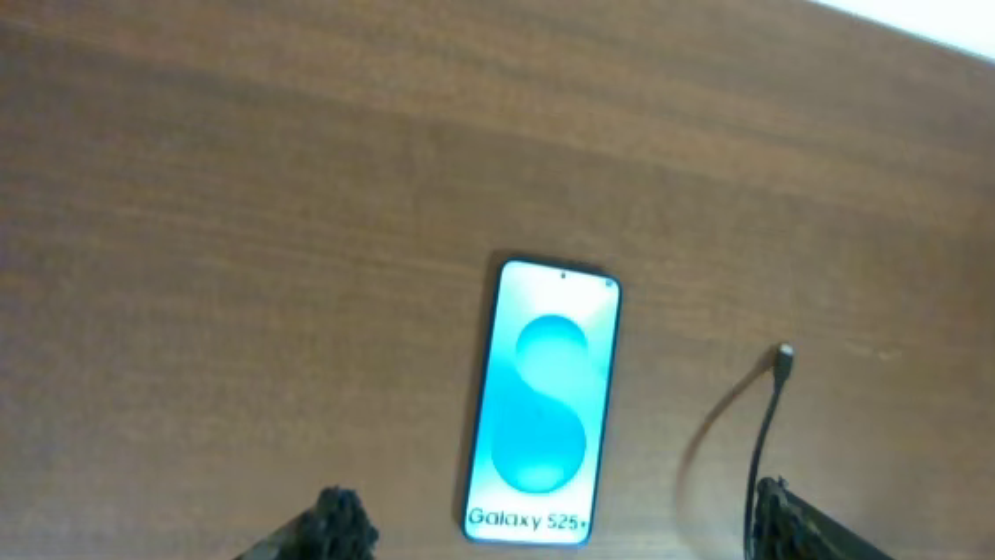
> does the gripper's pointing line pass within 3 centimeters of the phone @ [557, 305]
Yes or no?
no
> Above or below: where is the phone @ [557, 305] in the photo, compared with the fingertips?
above
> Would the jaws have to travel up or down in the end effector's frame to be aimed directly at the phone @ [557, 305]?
down
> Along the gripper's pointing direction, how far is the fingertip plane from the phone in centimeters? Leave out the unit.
23.4
